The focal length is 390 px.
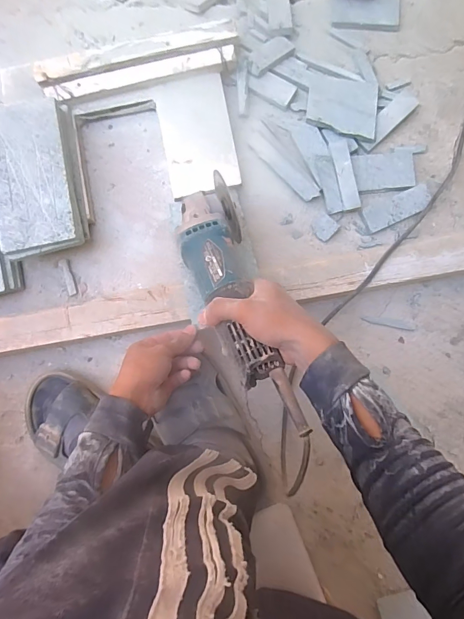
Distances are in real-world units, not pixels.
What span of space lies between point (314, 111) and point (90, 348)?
18.55 inches

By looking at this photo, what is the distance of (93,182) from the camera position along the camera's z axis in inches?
23.52

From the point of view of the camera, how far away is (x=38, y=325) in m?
0.539

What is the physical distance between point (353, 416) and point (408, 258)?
288 millimetres

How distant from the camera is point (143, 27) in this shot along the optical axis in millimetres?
627

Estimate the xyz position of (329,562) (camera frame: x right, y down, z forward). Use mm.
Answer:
(132, 339, 516)

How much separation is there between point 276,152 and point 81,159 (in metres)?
0.290

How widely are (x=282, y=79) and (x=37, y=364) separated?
0.548 metres

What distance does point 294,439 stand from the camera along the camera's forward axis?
543mm

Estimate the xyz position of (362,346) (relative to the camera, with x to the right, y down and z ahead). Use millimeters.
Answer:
(185, 52, 544)

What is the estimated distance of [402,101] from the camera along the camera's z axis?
22.25 inches

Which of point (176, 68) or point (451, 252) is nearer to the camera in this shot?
point (451, 252)

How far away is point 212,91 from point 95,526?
1.860ft

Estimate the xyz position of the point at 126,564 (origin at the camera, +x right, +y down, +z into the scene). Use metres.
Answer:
(-0.047, 0.112, 0.173)

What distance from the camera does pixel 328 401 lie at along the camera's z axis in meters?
0.343

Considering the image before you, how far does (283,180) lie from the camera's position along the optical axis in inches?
22.46

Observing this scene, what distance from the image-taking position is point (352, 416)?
32.0 centimetres

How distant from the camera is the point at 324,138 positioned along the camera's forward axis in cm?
56.4

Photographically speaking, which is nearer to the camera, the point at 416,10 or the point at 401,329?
the point at 401,329

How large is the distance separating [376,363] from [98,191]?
1.560ft

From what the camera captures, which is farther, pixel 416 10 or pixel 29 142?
pixel 416 10
